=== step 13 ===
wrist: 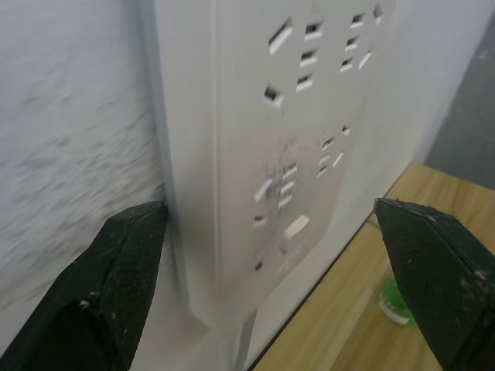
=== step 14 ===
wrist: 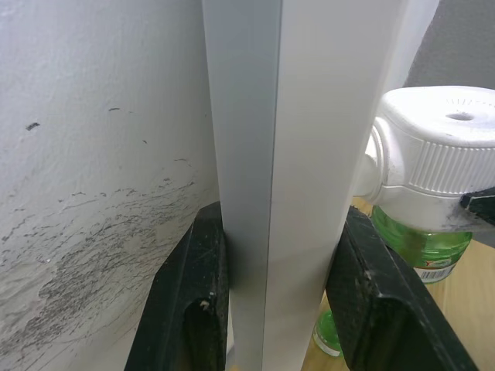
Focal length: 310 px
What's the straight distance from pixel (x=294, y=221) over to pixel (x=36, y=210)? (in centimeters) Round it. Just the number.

6

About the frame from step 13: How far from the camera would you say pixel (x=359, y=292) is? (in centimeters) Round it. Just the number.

34

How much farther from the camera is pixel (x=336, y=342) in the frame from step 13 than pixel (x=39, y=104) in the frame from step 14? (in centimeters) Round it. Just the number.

23

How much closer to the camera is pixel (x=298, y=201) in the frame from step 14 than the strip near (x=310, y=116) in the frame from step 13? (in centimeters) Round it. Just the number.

4

